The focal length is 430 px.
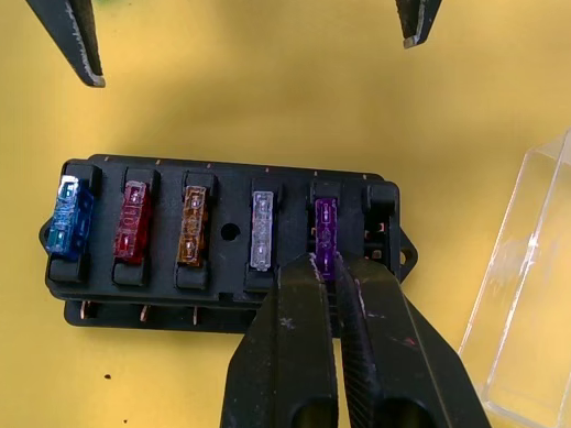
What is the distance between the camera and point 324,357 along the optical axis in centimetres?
6.1

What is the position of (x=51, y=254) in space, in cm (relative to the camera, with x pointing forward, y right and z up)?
(10.0, -5.5, -1.0)

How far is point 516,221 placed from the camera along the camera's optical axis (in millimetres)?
139

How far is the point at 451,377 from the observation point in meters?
0.062

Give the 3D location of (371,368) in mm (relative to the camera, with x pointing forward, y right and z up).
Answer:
(60, 12, -22)

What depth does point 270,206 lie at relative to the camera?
0.108 metres

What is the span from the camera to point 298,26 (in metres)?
0.150

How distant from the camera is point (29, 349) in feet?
0.382

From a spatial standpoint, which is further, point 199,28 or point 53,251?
point 199,28

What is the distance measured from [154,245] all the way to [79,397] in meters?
0.048

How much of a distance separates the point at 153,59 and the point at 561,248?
14.6 centimetres

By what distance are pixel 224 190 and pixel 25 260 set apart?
0.204 ft

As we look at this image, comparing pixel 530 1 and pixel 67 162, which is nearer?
pixel 67 162

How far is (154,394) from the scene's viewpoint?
0.383 ft

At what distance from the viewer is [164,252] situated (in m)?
0.108

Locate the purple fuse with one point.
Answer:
(324,222)

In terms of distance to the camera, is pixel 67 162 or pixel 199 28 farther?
pixel 199 28

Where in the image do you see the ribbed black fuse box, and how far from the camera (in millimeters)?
[222, 243], 109 millimeters
